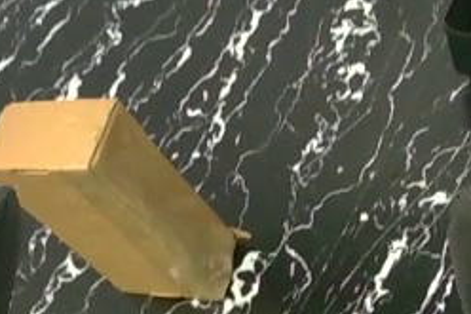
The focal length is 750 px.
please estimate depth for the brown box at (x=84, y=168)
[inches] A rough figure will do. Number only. 17
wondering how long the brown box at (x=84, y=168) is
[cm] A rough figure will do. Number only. 21
